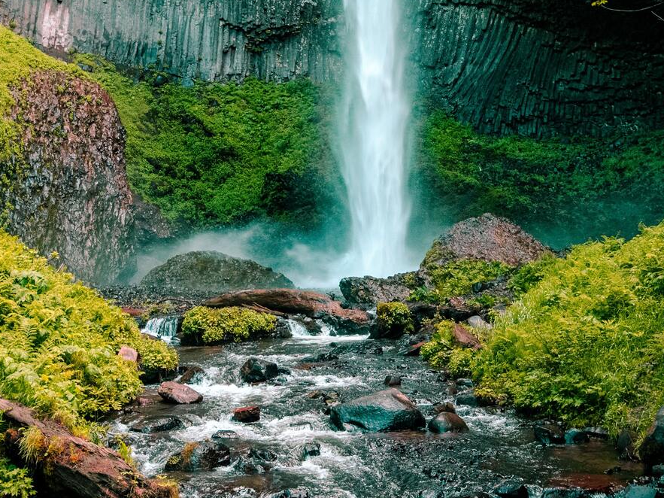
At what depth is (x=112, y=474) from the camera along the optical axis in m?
5.51

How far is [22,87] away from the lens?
18.1m

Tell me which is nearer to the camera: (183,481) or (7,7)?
(183,481)

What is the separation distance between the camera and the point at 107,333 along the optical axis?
10434 millimetres

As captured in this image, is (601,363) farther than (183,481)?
Yes

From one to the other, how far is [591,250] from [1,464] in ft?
34.8

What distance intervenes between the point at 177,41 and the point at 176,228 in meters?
8.22

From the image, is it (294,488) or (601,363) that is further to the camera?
(601,363)

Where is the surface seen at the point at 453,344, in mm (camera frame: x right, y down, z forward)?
(2013, 1565, 11277)

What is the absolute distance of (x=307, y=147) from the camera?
28072 mm

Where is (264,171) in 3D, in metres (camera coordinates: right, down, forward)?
(-2.83, -3.23, 27.90)

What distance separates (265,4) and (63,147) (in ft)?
44.3

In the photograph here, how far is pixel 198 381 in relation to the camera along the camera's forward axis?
10.5m

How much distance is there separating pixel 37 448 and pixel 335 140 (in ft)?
77.5

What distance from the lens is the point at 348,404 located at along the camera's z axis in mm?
8316

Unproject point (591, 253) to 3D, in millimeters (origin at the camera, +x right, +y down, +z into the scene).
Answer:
(4761, 77, 12475)

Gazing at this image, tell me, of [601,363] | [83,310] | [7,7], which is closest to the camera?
[601,363]

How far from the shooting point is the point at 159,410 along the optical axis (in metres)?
8.76

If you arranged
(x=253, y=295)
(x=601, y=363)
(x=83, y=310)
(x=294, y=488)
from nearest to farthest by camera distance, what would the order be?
(x=294, y=488)
(x=601, y=363)
(x=83, y=310)
(x=253, y=295)

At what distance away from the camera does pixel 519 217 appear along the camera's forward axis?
1141 inches

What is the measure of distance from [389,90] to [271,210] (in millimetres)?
7314

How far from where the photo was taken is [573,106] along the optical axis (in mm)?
29222

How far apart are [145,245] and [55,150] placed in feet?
22.0
